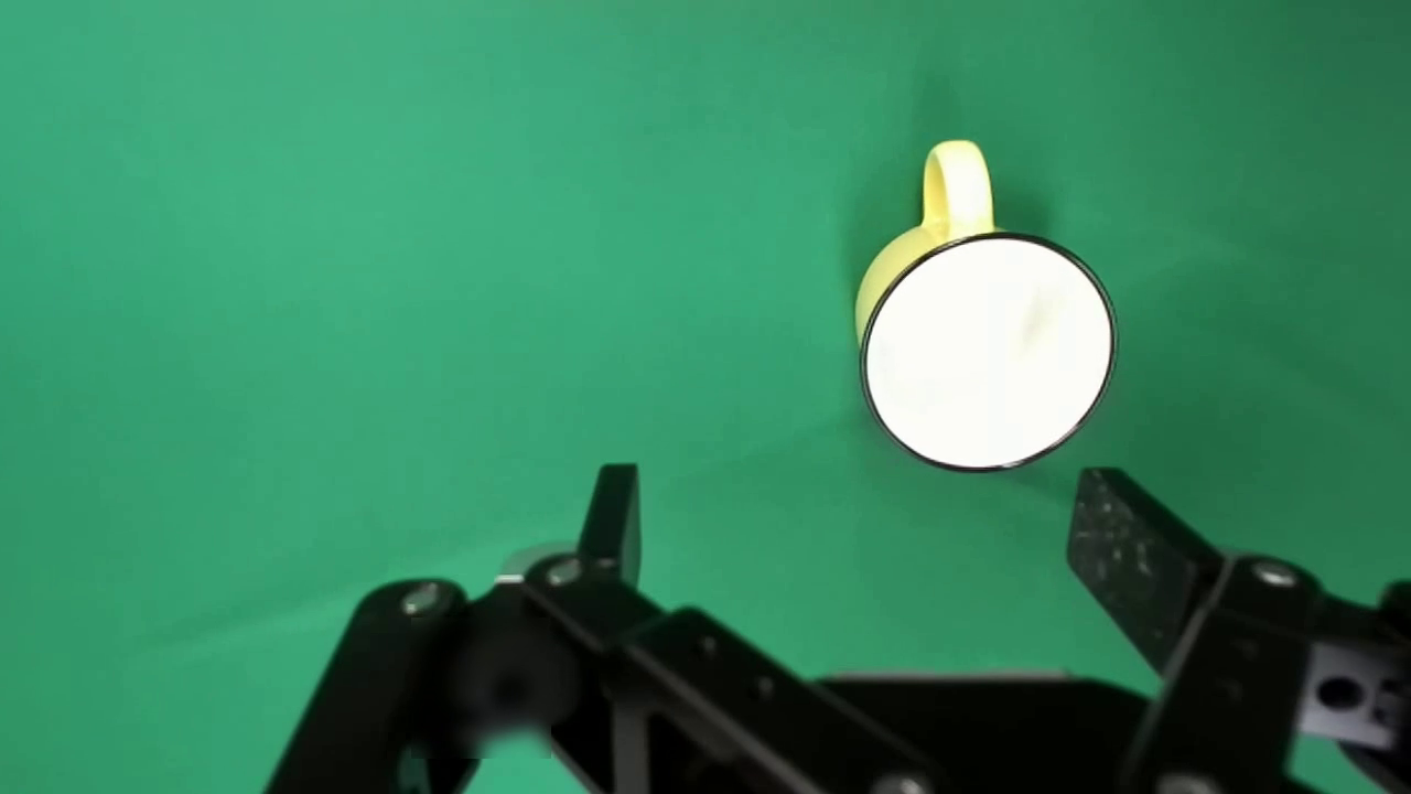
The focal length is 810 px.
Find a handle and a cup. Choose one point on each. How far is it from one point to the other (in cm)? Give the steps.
Handle: at (957, 205), depth ≈ 30.9 cm
Cup: at (1011, 389), depth ≈ 33.6 cm
Offset across the image ≈ 7.6 cm
Depth offset = 33.6 − 30.9 = 2.7 cm
Total distance = √(offset across the image² + depth offset²) = √(7.6² + 2.7²) = 8.1 cm
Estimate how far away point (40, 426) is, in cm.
45.1
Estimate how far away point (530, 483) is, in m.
0.442
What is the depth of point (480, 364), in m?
0.419
